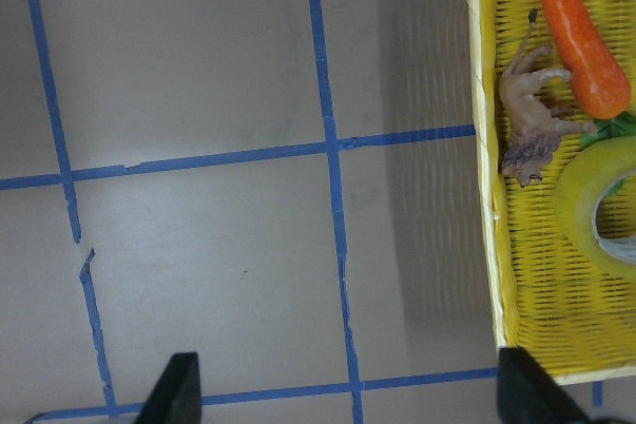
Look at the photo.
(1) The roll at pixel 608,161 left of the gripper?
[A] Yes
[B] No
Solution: B
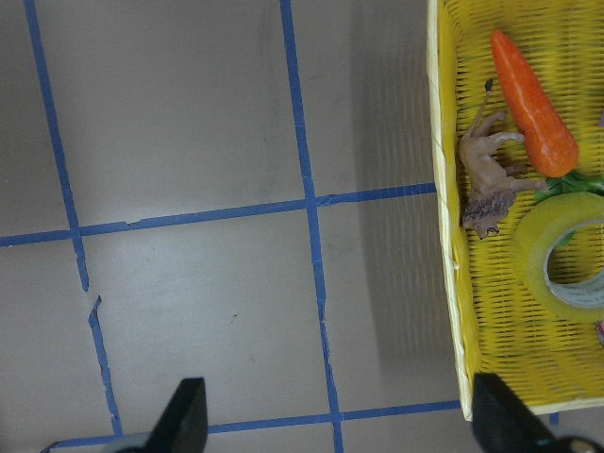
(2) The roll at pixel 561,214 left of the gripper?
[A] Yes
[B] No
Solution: B
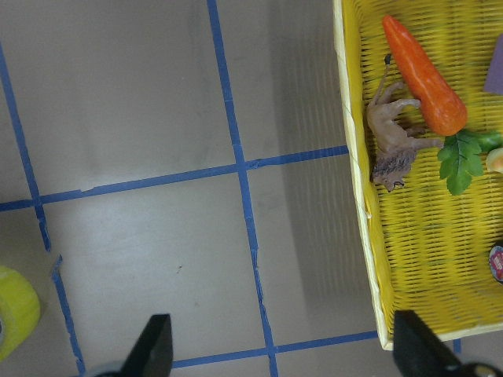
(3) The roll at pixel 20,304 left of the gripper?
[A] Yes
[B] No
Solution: A
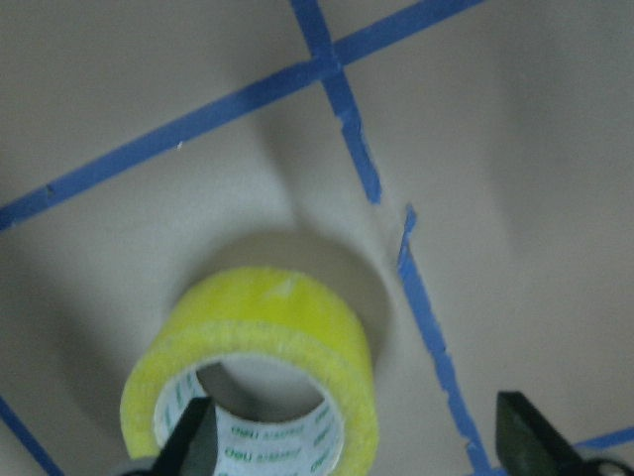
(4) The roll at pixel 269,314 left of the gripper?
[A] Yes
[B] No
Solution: A
